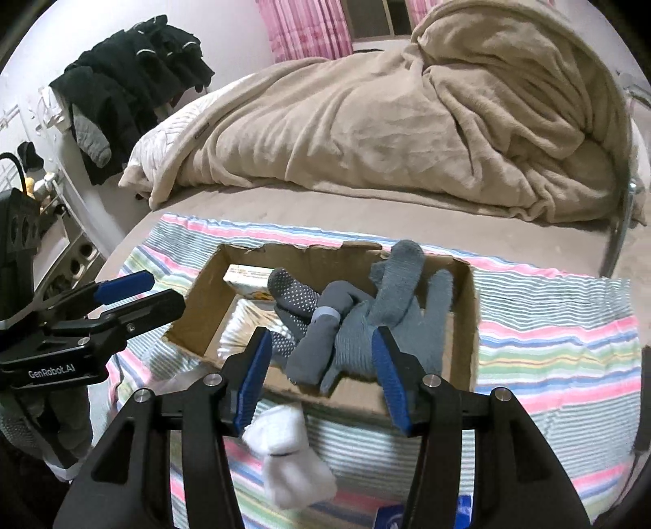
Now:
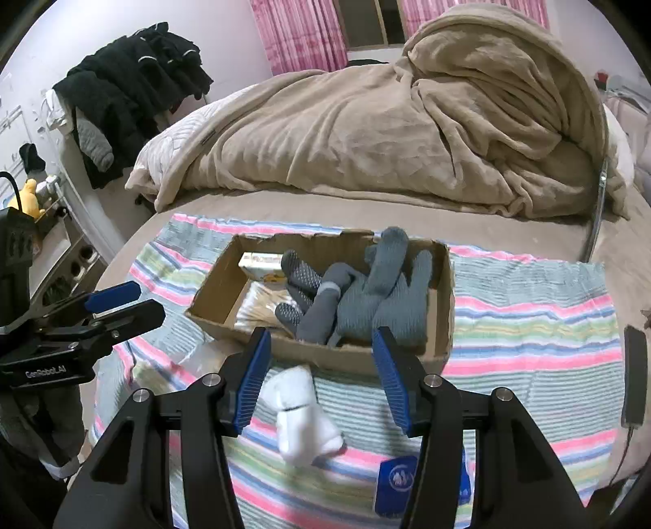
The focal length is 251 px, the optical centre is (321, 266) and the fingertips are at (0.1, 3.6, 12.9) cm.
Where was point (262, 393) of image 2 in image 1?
[248, 432]
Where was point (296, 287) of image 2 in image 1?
[288, 311]
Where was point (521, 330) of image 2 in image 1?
[544, 361]
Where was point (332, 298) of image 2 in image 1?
[329, 327]
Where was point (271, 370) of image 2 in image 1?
[260, 403]
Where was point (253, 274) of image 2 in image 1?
[240, 290]
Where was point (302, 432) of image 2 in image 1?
[292, 480]
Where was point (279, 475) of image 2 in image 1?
[269, 514]
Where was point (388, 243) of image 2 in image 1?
[400, 260]
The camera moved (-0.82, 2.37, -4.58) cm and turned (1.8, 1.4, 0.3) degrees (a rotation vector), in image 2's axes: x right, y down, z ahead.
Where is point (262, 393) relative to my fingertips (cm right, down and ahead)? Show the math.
In image 1: (248, 432)
Lens distortion: too large to triangulate
Depth by eye ≈ 19.7 cm
Right of the camera ≈ -5.2 cm
Down from the camera ≈ 11.2 cm
From the fingertips = (right, down, depth) - fingertips = (-5.2, 11.2, 19.7) - (0.1, 3.6, 12.9) = (-5.3, 7.6, 6.8) cm
Is that point where the fingertips would close? no
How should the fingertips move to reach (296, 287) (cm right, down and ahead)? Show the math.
In image 1: (288, 311)
Lens distortion: small
Without the rotation = (288, 311) rotated by (-1.8, -1.4, -0.3) degrees = (282, 320)
Parallax in y = 320 - 287 = 33 px
Pixels from centre = 320 - 266 = 54 px
Depth = (focal length * move down - pixels from centre * move ahead) / parallax = (251 * 2.37 - 54 * (-4.58)) / 33 = (594.87 - (-247.32)) / 33 = 842.19 / 33 = 25.5 cm
Right of the camera = (x - centre x) * depth / focal length = (296 - 321) * 25.5 / 251 = -2.5 cm
Down from the camera = (y - centre y) * depth / focal length = (287 - 266) * 25.5 / 251 = 2.1 cm
From the fingertips = (right, down, depth) - fingertips = (-2.5, 2.1, 25.5) - (0.1, 3.6, 12.9) = (-2.6, -1.5, 12.6) cm
Is that point where the fingertips would close? no
